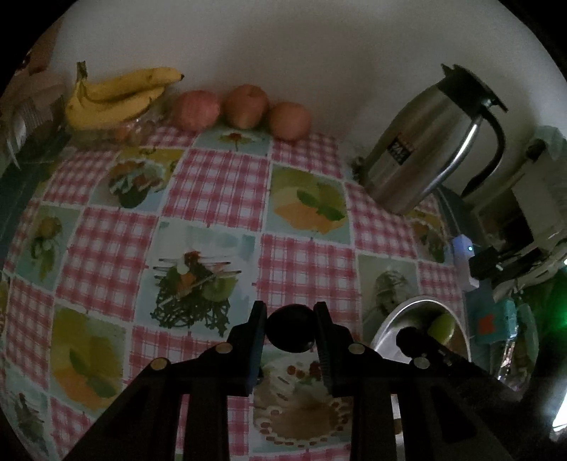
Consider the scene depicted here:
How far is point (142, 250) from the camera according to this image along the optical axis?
0.200 meters

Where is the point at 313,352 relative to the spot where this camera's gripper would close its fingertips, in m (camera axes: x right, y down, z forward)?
(0.027, 0.073, 0.078)

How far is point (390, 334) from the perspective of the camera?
23.7 cm

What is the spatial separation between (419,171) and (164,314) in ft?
1.218

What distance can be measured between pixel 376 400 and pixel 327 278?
0.203 m

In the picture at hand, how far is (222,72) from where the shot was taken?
26.9cm

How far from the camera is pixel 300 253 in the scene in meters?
0.254

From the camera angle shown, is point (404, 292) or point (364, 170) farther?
point (364, 170)

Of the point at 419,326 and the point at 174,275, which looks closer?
the point at 174,275

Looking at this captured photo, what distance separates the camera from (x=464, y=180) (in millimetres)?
441

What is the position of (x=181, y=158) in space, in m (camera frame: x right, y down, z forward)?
(-0.149, -0.129, 0.264)

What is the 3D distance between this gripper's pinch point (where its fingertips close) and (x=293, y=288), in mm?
103

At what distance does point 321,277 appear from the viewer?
0.248 m

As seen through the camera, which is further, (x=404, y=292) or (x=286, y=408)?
(x=404, y=292)

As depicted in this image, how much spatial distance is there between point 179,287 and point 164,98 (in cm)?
31.1

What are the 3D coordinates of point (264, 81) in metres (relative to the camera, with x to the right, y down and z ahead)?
(-0.040, -0.290, 0.291)

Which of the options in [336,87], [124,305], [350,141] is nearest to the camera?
[124,305]

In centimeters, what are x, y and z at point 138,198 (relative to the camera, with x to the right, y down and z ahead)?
(-18.6, -6.4, 22.0)

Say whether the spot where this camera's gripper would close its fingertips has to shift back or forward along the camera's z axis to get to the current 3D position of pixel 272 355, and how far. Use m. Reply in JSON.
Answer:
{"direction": "forward", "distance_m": 0.066}

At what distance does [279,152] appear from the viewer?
319 millimetres

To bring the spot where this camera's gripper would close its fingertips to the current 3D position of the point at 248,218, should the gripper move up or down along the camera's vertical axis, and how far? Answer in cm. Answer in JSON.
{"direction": "up", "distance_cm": 7.1}

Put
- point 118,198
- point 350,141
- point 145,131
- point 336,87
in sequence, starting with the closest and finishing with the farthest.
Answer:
point 118,198 < point 145,131 < point 336,87 < point 350,141

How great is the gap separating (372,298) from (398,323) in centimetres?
4.9

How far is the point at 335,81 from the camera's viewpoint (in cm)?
29.0

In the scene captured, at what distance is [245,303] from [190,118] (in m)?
0.278

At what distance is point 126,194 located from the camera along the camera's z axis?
0.217 m

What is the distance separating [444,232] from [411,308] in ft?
0.807
